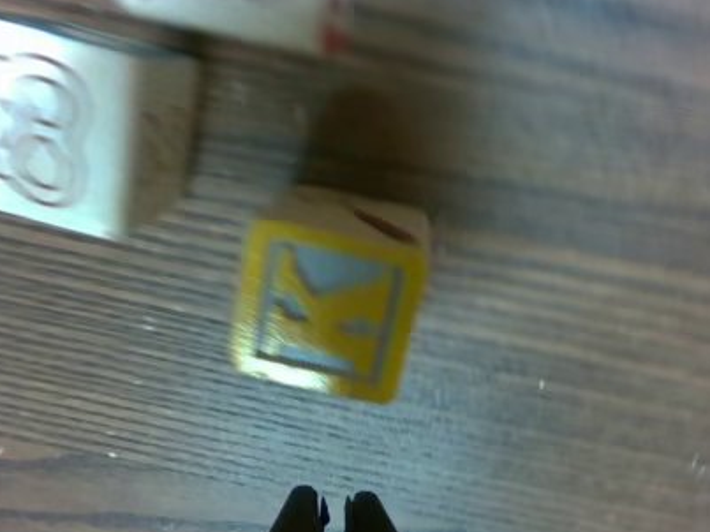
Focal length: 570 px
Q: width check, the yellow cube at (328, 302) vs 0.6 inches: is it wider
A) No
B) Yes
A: B
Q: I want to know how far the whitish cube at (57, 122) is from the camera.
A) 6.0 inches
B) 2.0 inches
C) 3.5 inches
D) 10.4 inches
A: C
